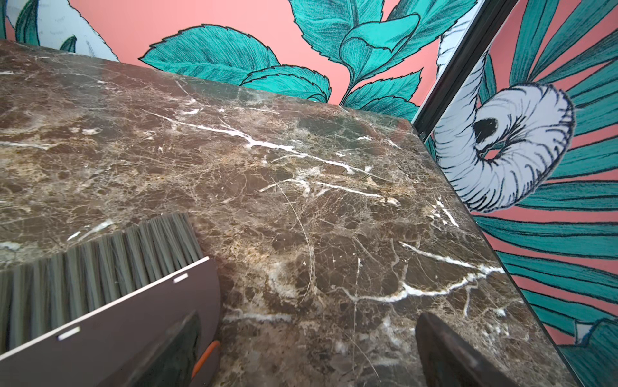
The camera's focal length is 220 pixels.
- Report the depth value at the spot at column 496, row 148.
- 325 mm
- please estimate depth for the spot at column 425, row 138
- 470 mm
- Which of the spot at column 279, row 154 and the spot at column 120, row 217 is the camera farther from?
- the spot at column 279, row 154
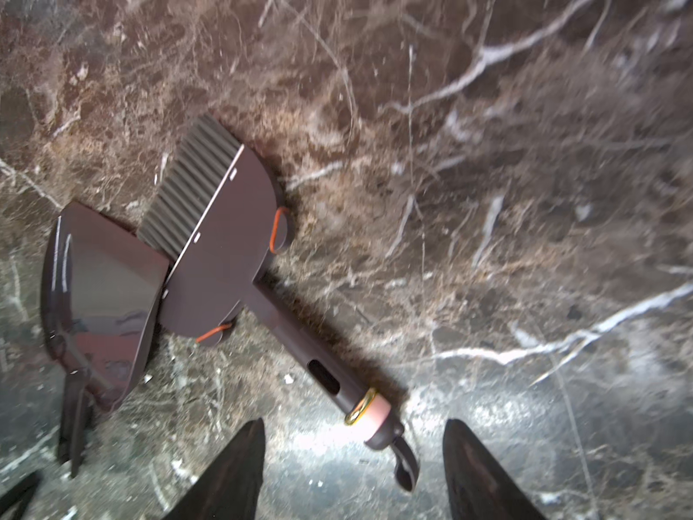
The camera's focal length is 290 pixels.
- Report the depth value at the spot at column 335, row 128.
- 211 mm
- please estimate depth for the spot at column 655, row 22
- 155 mm
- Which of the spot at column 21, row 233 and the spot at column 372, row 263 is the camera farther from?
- the spot at column 21, row 233
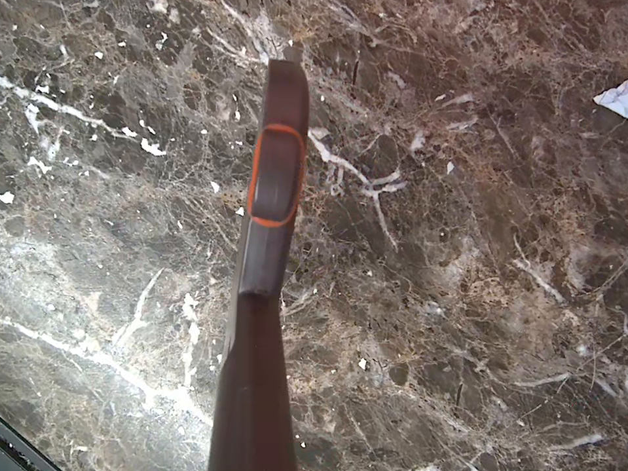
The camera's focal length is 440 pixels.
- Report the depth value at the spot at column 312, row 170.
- 356 mm
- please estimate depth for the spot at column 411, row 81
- 365 mm
